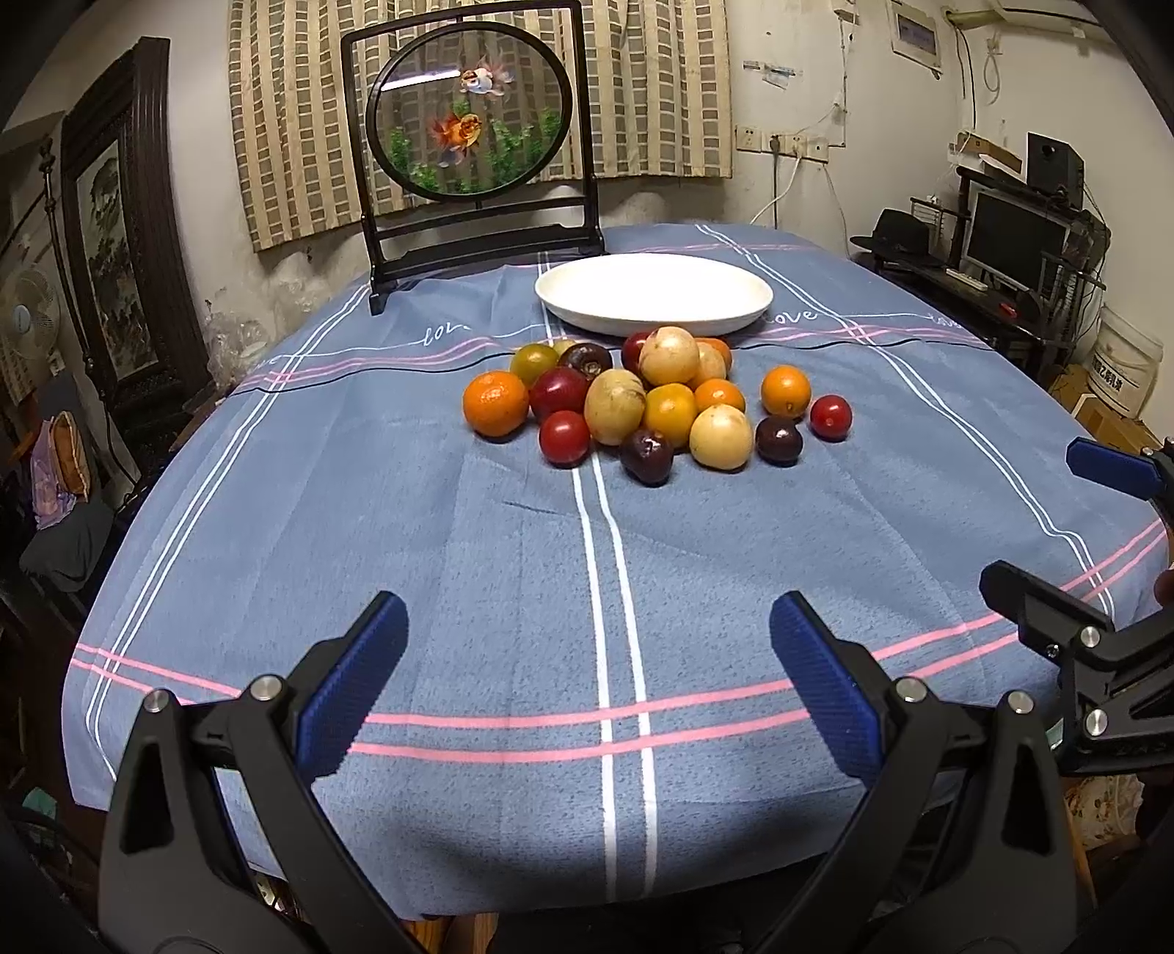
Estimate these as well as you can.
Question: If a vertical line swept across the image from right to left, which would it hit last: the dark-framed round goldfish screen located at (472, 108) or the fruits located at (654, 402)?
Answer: the dark-framed round goldfish screen

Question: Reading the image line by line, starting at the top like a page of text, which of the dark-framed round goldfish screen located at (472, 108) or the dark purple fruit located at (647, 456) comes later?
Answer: the dark purple fruit

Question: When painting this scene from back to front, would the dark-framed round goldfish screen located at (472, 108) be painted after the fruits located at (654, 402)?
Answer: no

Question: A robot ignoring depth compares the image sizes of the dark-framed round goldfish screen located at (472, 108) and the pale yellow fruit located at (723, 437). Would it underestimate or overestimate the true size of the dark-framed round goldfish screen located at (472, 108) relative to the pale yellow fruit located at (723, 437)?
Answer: underestimate

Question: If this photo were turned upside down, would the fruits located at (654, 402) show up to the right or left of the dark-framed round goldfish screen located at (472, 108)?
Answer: left

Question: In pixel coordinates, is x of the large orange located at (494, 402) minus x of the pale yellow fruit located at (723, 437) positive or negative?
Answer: negative

